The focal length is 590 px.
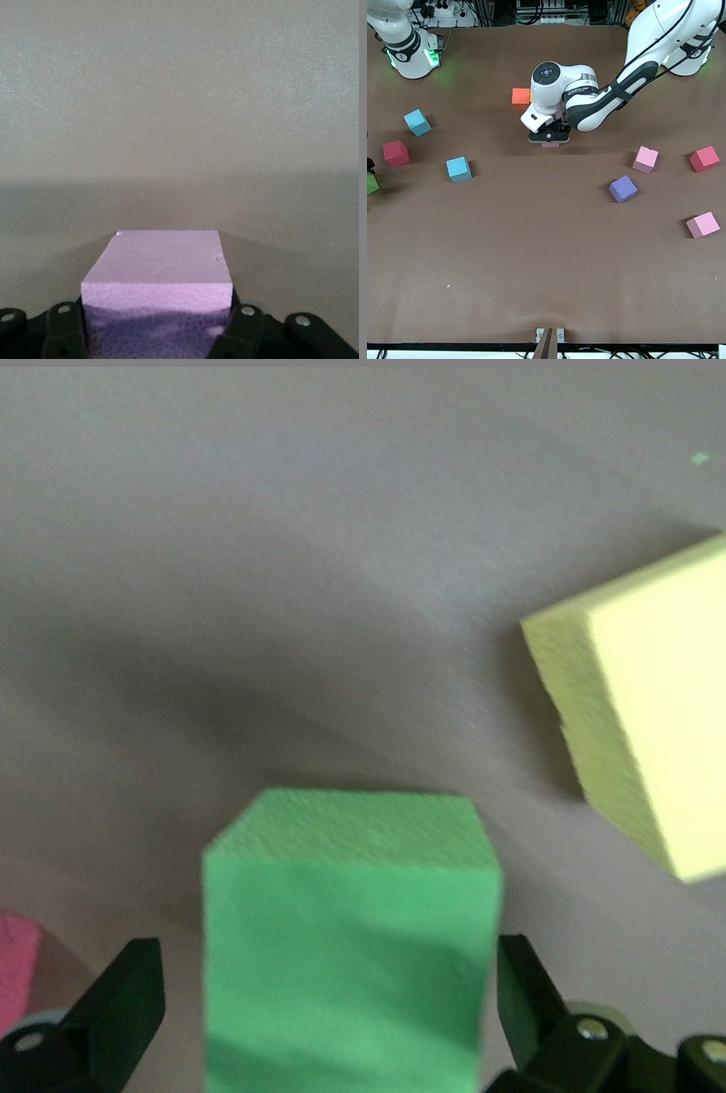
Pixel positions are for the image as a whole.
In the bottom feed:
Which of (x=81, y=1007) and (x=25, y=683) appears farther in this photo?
(x=25, y=683)

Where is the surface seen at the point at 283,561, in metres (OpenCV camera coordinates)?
(-0.022, -0.047, 0.163)

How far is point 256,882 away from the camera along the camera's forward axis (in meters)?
0.111

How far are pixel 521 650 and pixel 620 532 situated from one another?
0.041 m

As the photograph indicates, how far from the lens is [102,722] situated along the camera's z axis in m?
0.173

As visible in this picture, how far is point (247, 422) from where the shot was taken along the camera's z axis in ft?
0.520

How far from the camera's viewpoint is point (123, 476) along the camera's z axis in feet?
0.533

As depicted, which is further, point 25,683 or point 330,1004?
point 25,683

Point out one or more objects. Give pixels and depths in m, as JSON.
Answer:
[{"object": "green block", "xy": [351, 957], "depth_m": 0.112}, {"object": "yellow block", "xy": [706, 708], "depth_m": 0.105}]

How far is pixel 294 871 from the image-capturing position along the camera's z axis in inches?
4.35

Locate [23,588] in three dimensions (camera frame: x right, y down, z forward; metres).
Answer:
(-0.098, -0.041, 0.168)

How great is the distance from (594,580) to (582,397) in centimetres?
4.8

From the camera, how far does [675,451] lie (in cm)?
15.4

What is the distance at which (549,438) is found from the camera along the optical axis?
0.155m

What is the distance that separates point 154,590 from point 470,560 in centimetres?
8.9

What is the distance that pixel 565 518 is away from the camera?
0.158 m

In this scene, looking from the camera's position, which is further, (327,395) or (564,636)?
(327,395)

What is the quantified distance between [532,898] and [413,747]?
58mm
